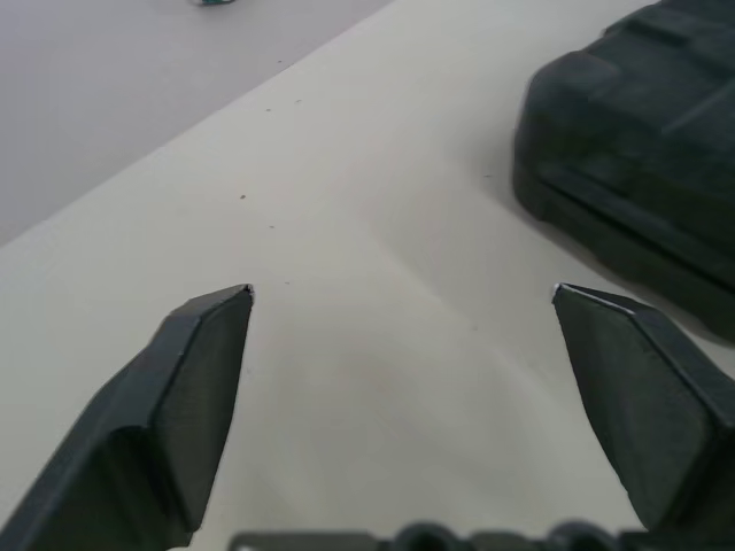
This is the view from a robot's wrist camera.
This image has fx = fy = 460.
closer one? pixel (671, 80) / pixel (579, 251) -> pixel (671, 80)
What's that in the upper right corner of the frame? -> A black, case-like object with rounded edges
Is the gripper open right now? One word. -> Yes
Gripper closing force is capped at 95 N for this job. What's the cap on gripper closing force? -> 95 N
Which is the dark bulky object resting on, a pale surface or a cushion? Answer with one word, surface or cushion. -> Surface
